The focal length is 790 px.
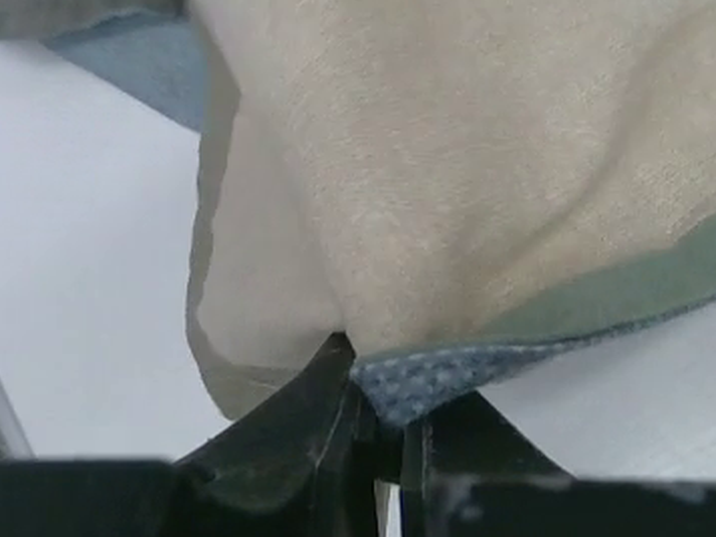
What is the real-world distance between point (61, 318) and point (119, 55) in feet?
0.450

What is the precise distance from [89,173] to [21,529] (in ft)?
1.328

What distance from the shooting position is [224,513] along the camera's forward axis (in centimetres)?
4.4

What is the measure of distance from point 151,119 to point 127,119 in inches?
0.52

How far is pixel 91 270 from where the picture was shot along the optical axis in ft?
1.352

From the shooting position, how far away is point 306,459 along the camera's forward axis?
0.082 meters

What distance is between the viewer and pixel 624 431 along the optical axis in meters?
0.353

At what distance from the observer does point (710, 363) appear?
34.7cm

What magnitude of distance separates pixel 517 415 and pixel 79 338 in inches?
8.74

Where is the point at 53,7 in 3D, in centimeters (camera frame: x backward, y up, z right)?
(-39.7, 13.0, -15.0)

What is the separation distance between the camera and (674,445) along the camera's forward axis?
0.348 metres

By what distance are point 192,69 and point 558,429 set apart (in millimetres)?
249

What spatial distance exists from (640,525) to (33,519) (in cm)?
2.5

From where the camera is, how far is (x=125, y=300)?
407 mm

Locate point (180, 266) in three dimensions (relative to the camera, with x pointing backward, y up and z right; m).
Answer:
(-0.402, 0.001, -0.088)

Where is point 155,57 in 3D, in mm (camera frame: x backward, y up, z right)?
(-400, 106, -101)

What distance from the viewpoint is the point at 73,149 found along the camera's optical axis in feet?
1.371

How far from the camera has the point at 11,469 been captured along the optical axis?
1.43 inches
